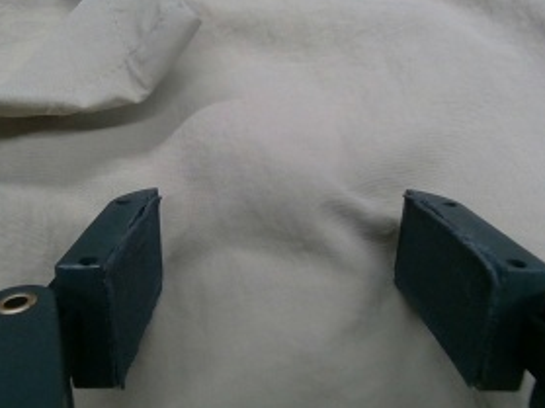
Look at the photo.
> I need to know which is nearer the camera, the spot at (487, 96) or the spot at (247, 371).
the spot at (247, 371)
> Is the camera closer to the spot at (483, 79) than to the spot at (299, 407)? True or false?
false
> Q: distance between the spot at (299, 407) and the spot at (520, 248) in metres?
0.057 meters
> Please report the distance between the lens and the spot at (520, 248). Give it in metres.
0.080 meters
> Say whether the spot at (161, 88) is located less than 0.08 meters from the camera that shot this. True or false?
false
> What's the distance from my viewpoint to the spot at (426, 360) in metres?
0.105 meters
